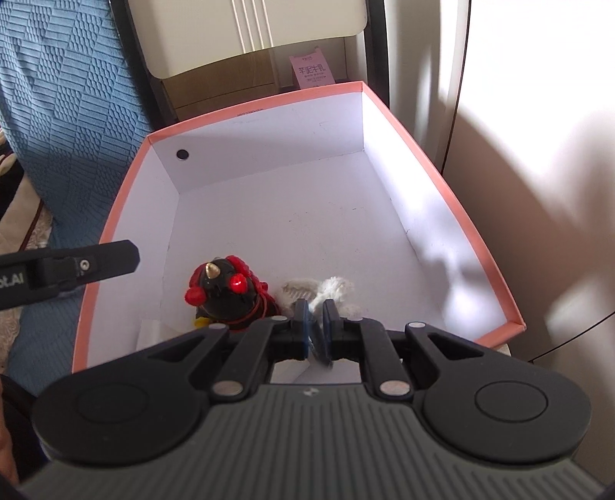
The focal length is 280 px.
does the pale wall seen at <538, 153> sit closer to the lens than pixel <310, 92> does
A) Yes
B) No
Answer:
A)
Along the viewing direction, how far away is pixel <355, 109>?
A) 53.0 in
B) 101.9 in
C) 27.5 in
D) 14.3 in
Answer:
D)
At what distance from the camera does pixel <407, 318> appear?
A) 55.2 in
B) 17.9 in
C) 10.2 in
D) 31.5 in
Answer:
C)
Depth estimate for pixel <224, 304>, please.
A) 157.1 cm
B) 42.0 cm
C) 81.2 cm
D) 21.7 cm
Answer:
D)
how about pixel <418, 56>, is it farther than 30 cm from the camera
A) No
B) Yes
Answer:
B)
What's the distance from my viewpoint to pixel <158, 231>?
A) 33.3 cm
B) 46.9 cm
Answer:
A)
